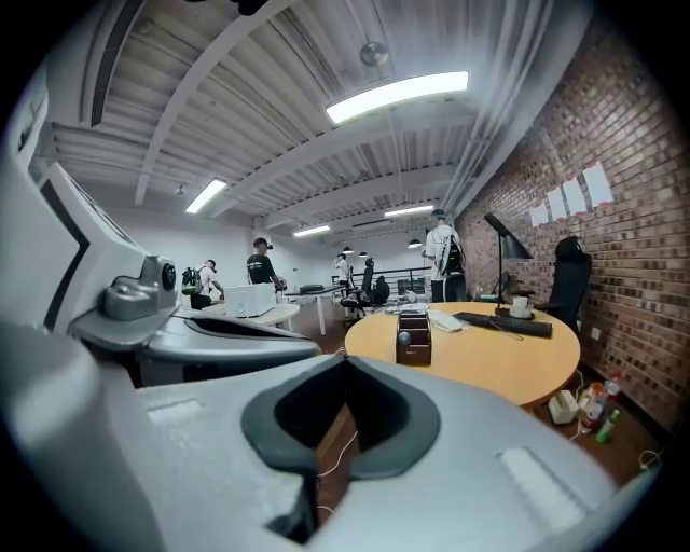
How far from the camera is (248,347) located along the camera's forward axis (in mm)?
74

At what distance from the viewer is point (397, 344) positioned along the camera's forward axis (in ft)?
1.48

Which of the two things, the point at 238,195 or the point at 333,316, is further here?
the point at 333,316

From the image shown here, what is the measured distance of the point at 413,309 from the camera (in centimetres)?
92.0

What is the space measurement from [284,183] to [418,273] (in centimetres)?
452.9

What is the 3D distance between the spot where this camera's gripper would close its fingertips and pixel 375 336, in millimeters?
628

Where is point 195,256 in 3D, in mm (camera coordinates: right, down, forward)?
(-3437, -446, 2913)

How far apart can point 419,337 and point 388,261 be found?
4822 millimetres

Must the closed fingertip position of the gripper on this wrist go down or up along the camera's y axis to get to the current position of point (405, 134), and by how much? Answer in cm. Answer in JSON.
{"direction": "up", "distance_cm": 224.5}

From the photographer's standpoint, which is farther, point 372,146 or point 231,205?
point 231,205

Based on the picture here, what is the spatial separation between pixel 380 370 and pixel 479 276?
171.98 inches

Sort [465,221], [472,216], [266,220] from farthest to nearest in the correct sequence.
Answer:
[266,220], [465,221], [472,216]

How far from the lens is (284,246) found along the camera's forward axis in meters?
5.24

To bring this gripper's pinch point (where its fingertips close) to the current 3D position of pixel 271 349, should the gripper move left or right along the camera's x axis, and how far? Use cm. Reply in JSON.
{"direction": "left", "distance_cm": 3.6}

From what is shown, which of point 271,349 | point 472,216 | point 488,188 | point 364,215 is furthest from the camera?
point 364,215

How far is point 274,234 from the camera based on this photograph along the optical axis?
4995 millimetres

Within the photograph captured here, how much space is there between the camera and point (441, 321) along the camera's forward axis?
0.67 meters

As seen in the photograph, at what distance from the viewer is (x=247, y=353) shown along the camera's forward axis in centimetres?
7.0

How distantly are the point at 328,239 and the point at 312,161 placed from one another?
3208 mm

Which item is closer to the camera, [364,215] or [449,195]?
[449,195]

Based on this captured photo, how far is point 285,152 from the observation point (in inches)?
85.97

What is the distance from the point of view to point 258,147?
192.2 cm

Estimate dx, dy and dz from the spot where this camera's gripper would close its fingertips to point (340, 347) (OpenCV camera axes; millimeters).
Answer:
(-85, 982, 2114)

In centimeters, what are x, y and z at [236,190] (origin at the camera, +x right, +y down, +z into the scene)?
(-219.0, -170.3, 266.7)

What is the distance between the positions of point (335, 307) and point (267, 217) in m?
3.42

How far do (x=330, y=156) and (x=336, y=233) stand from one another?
283.6 centimetres

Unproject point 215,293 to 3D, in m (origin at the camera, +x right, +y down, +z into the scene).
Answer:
(-2.913, 0.404, 3.025)
